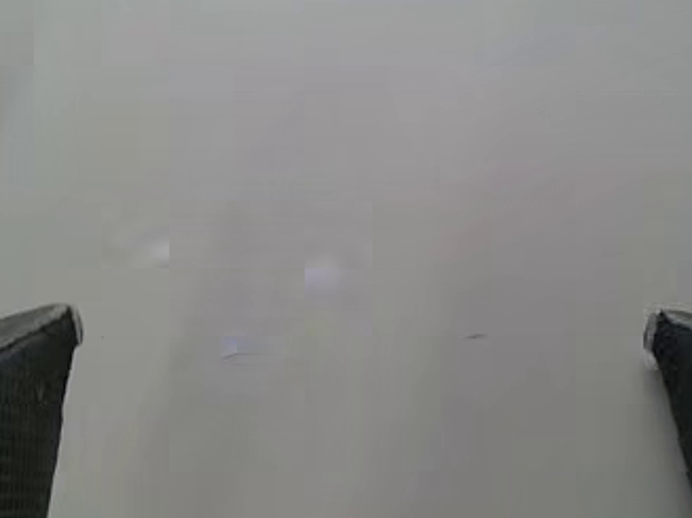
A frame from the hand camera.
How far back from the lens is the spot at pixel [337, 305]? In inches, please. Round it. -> 5 inches
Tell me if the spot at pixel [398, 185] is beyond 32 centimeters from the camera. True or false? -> False
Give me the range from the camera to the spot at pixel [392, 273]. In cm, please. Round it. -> 12 centimeters
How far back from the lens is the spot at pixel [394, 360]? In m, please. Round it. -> 0.11 meters
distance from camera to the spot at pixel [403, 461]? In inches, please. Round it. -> 4 inches
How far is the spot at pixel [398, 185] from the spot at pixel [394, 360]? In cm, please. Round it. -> 3 centimeters
